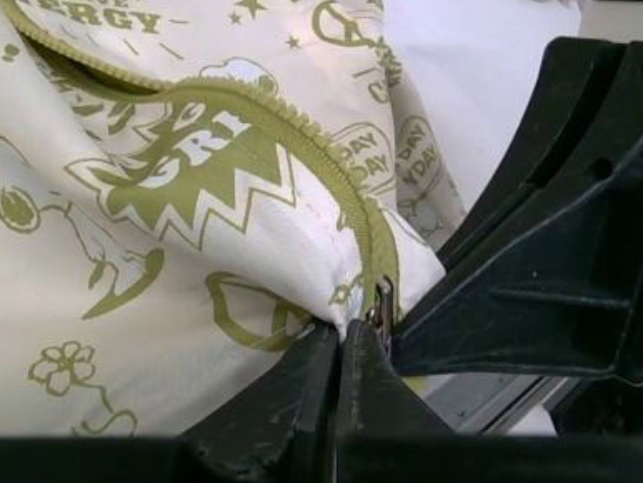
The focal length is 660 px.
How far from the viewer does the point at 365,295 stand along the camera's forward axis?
150 millimetres

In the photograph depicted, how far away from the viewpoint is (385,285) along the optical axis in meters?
0.160

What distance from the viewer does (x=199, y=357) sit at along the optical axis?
0.152 metres

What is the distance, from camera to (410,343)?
0.170m

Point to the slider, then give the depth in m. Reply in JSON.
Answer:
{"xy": [378, 307], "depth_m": 0.158}

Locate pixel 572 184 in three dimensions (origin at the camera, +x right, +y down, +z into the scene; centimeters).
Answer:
(7.1, -1.6, 18.1)

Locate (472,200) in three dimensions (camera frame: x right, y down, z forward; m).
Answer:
(0.099, -0.027, 0.424)

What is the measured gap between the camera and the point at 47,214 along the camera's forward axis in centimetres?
17.2

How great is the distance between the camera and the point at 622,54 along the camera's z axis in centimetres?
20.0

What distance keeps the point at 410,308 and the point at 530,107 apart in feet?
0.281

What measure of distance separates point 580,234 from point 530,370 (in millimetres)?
43

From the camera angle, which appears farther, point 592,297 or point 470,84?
point 470,84

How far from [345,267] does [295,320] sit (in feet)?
0.063

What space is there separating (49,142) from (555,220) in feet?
0.437

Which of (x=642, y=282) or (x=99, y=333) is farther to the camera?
(x=642, y=282)

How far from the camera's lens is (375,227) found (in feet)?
0.509

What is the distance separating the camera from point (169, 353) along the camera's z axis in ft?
0.501

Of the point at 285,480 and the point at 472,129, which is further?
the point at 472,129
